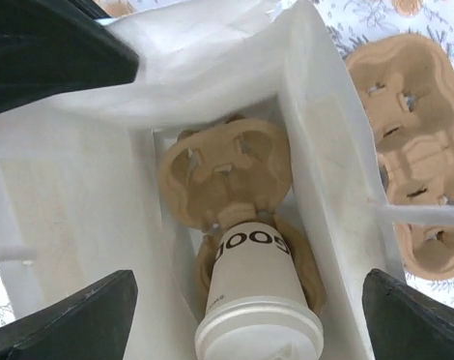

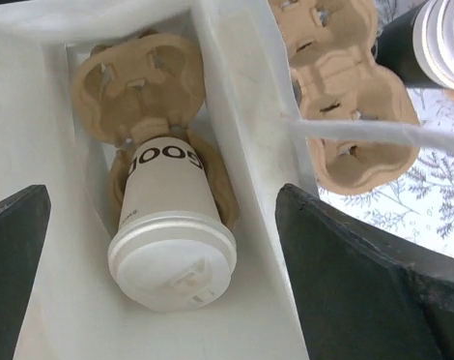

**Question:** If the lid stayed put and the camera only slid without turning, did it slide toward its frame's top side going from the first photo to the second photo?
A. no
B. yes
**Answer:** A. no

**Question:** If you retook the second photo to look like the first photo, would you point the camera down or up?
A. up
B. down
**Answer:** A. up

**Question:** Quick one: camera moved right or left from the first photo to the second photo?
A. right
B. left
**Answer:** A. right

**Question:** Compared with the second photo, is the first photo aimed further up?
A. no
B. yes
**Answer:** B. yes

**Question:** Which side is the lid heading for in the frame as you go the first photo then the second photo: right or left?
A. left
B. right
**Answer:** A. left

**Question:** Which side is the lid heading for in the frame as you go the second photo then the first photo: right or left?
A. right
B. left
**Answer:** A. right

